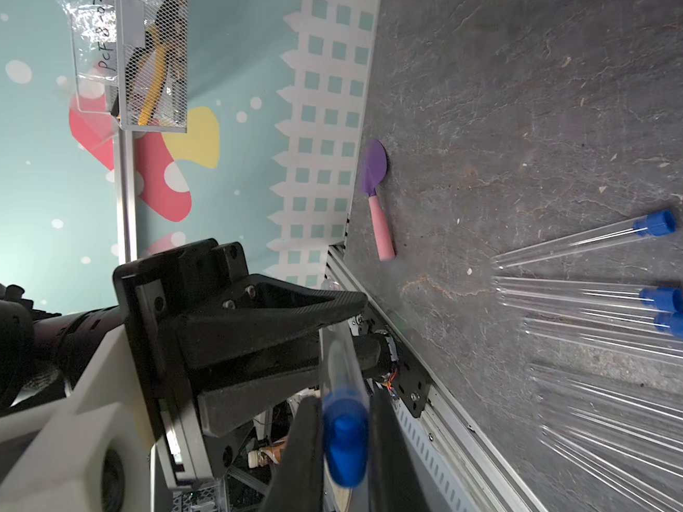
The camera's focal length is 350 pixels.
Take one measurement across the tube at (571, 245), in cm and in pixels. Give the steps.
Real size ~ 15.6 cm
Edges: (494, 265), (674, 220)
Apparent size = sqrt((674 - 494)**2 + (265 - 220)**2) = 186 px
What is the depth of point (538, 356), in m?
0.34
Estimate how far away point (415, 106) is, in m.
0.52
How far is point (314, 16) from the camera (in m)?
0.66
